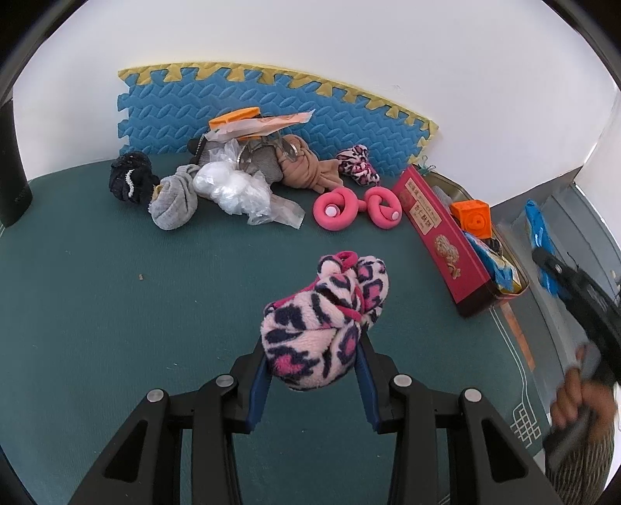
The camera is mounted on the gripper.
> Quick one: depth of the spot at (458, 331), in centimetres? Tell me briefly.
Roughly 23.2 centimetres from the viewpoint.
> Give the depth of the spot at (340, 143) relative to the camera. [centimetres] Tell me briefly.
38.3 centimetres or so.
> how far is the spot at (458, 331) from the spot at (459, 167) in real life
[centimetres] Tell me briefly.
About 52.0 centimetres.
> How far is the spot at (271, 124) from where the picture was taken, in centimetres? Tell me briefly.
It's about 20.0 centimetres away.
> Length of the straight line joining the spot at (422, 270) and the spot at (396, 286), in centimetres? Tell me briefly.
Straight line: 5.8 centimetres.
> What distance is the spot at (422, 270) from the camera at, in centimetres? Tell me briefly.
About 26.9 centimetres.
